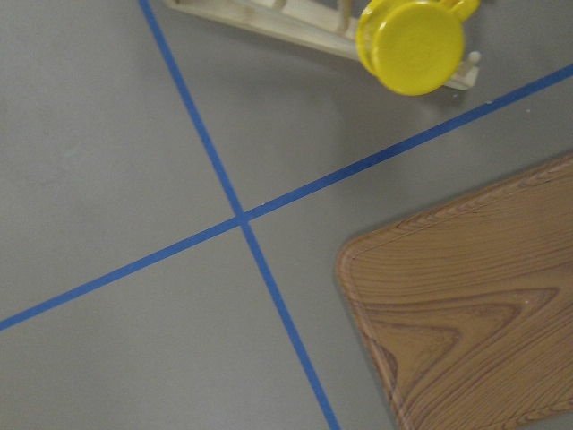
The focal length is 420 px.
If I drew a straight line from point 397,129 to point 198,274, how long would it be?
[a] 450 mm
[b] 252 mm
[c] 1434 mm
[d] 803 mm
[b]
Point 397,129: more than 320 mm from the lens or not?
[a] Yes
[b] No
[a]
Can you see whether point 72,204 or point 440,21 is farther from the camera?
[a] point 440,21
[b] point 72,204
[b]
